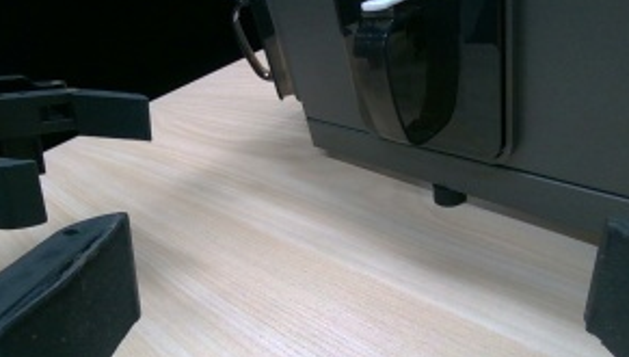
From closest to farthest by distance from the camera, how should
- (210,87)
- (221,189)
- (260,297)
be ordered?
(260,297) → (221,189) → (210,87)

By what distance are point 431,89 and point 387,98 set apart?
24mm

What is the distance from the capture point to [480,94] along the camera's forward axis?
6.78 inches

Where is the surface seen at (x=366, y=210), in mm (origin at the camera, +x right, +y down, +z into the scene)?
(26, 17, 238)

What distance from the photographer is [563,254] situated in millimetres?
180

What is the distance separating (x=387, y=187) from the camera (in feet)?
0.82

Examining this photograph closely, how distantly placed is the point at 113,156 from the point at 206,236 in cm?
18.9

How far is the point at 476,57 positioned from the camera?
16.6 cm

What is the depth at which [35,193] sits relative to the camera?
6.52 inches

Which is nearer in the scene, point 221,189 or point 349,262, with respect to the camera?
point 349,262

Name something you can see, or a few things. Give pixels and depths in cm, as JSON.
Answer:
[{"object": "tap", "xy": [420, 46], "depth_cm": 17.7}]

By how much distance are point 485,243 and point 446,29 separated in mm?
88

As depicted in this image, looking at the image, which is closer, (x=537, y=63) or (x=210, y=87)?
(x=537, y=63)

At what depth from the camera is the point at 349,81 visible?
0.24m

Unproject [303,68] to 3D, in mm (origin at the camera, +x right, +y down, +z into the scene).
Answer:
(-6, -60, 261)

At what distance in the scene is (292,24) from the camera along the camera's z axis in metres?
0.25

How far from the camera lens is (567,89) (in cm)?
15.4

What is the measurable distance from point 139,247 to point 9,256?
93 mm
